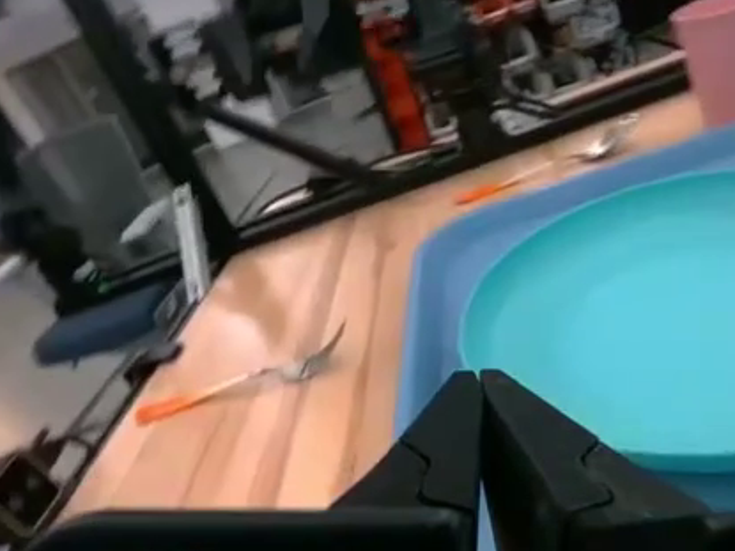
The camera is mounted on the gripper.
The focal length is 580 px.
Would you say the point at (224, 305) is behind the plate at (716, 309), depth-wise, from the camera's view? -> yes
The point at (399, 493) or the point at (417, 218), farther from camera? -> I think the point at (417, 218).
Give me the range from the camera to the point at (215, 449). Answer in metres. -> It's about 0.410 m away.
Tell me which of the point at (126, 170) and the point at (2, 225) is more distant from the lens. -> The point at (126, 170) is further.
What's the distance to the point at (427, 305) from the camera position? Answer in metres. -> 0.428 m from the camera.
